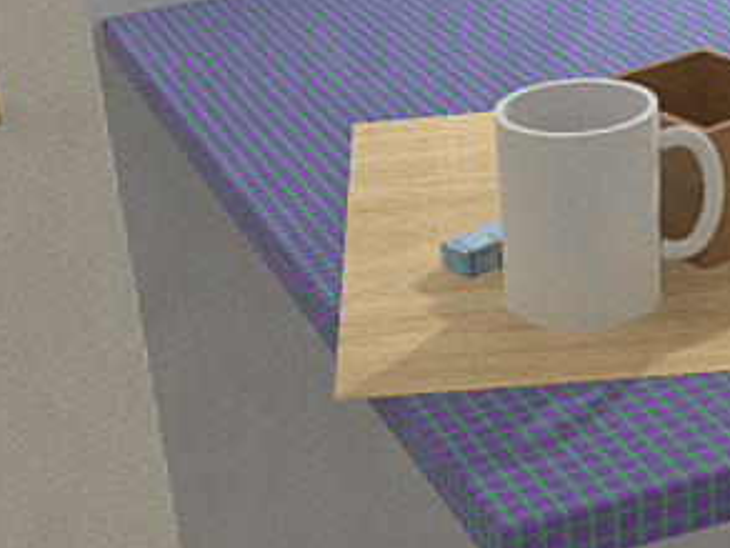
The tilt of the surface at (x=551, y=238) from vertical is 0 degrees.
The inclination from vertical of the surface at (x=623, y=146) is 0 degrees.
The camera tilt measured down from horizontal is 25 degrees.
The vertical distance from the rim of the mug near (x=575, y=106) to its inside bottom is 0.108 m.
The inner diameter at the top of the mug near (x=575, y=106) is 0.077 m.
